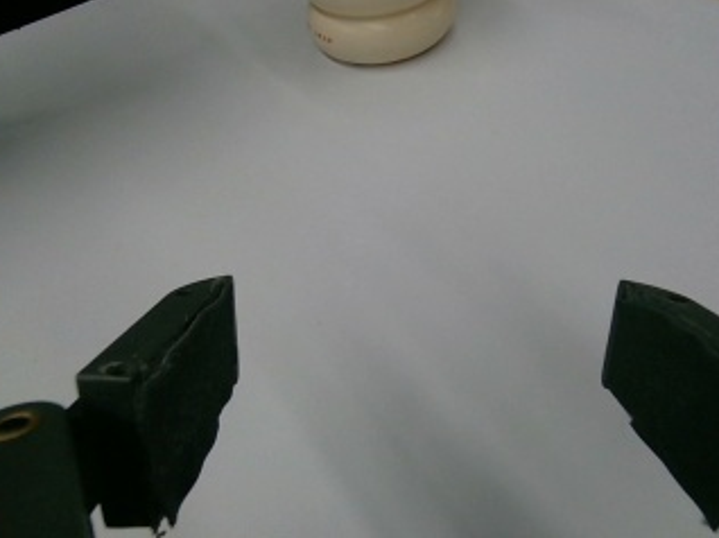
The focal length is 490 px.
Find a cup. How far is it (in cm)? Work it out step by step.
Location: (380, 23)
Endpoints: (313, 30), (448, 30)
Size in pixels = 448 - 313 = 135 px
Real size: about 8.9 cm
Depth = focal length * real size / size in pixels = 490 * 8.9 / 135 = 32.3 cm
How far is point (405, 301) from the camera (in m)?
0.215
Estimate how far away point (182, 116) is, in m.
0.329
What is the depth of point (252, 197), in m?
0.270
